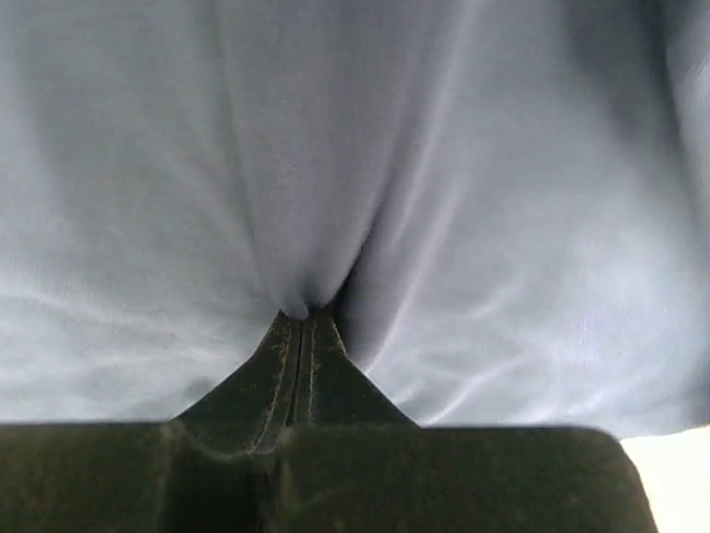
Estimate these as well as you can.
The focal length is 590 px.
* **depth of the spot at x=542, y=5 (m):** 0.120
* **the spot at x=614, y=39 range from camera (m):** 0.128
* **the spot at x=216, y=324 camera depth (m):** 0.166
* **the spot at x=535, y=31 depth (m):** 0.124
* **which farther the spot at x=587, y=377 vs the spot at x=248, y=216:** spot at x=587, y=377
